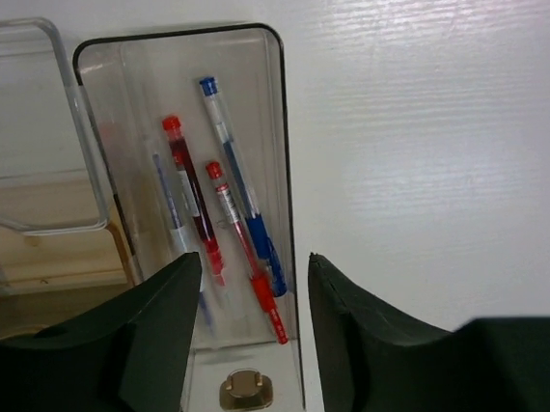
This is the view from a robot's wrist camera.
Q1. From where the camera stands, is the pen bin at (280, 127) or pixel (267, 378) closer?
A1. pen bin at (280, 127)

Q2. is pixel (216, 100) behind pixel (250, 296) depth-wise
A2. No

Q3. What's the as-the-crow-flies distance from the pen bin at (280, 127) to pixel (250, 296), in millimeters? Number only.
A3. 119

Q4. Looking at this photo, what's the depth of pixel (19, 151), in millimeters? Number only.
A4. 207

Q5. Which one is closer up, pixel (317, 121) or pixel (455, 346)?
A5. pixel (455, 346)

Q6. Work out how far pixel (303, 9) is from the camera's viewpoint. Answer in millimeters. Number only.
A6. 188

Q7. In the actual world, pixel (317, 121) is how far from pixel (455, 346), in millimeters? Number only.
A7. 188

